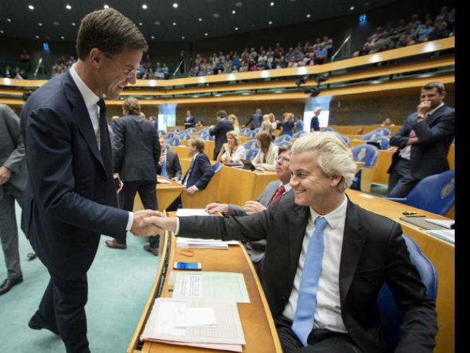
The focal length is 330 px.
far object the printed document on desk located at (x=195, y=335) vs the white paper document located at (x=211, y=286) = white paper document
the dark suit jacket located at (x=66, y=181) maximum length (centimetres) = 76
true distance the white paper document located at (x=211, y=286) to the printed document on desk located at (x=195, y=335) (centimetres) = 28
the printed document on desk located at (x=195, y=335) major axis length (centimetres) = 32
